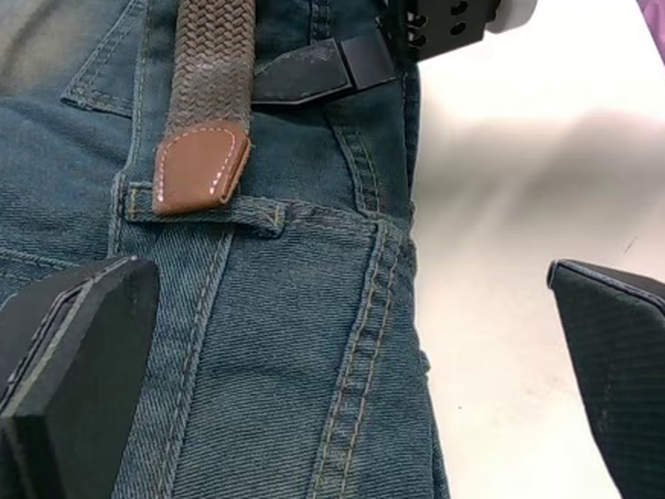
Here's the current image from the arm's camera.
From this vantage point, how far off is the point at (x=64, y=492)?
6.3 centimeters
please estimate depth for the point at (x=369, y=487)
17.6 centimeters
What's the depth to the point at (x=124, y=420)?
8.4 centimeters
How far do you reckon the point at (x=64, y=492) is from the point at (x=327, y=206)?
17.0 centimeters
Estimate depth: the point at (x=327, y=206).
22.6 centimeters
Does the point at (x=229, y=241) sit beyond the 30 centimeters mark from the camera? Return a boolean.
false
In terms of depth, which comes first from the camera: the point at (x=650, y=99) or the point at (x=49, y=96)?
the point at (x=49, y=96)
